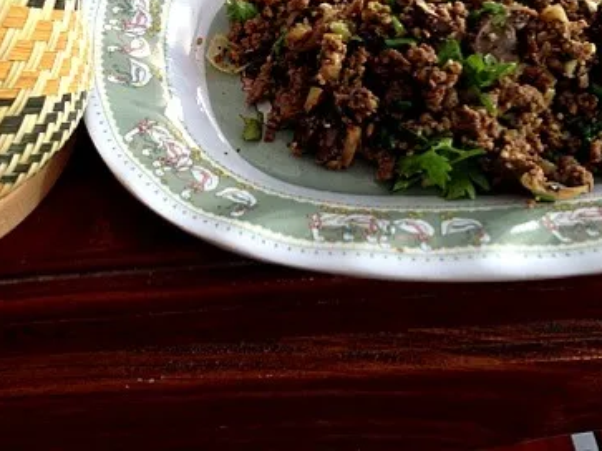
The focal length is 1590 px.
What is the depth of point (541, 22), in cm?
56.2
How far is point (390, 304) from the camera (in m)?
0.517
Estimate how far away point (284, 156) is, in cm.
55.9
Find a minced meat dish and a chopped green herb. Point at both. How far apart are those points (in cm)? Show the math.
Minced meat dish: at (466, 57), depth: about 55.6 cm
Chopped green herb: at (443, 169), depth: about 53.3 cm
Gap in the image plane: about 3.9 cm
Depth gap = 55.6 - 53.3 = 2.3 cm
Straight-line distance = sqrt(gap in the image plane^2 + depth gap^2) = sqrt(3.9^2 + 2.3^2) = 4.5 cm
